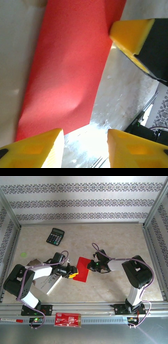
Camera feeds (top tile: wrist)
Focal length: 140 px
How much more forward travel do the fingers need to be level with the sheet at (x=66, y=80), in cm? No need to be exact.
4 centimetres
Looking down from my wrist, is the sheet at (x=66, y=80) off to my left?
yes
